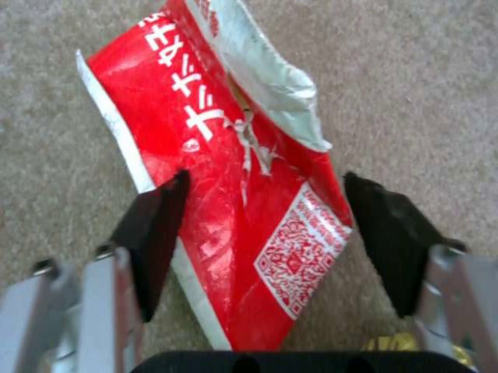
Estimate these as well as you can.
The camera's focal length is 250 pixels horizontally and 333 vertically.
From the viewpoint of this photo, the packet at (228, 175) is 129 mm away.
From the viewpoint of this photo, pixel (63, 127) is 150 mm away.
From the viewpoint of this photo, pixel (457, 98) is 185 mm away.
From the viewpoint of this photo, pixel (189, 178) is 127 mm away.
